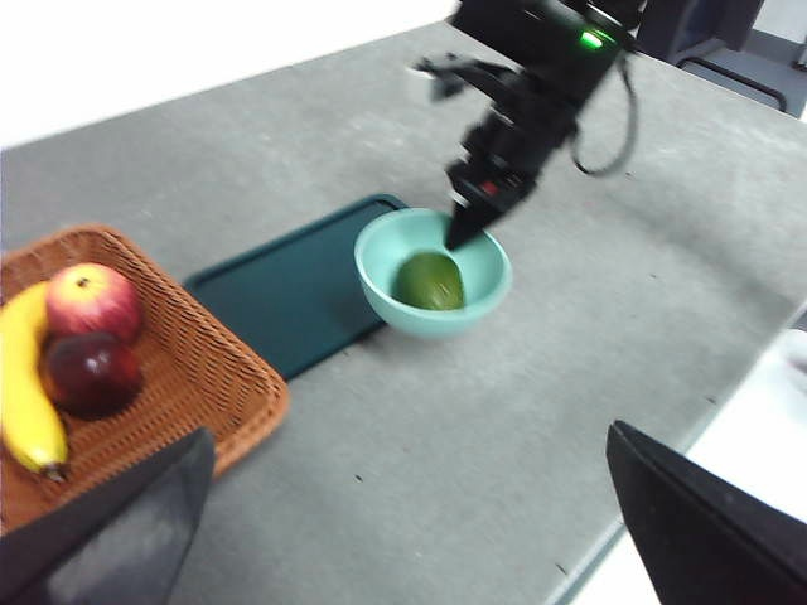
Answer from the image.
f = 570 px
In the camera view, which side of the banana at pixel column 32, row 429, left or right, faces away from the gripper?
left
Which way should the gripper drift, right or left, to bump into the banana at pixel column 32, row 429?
left
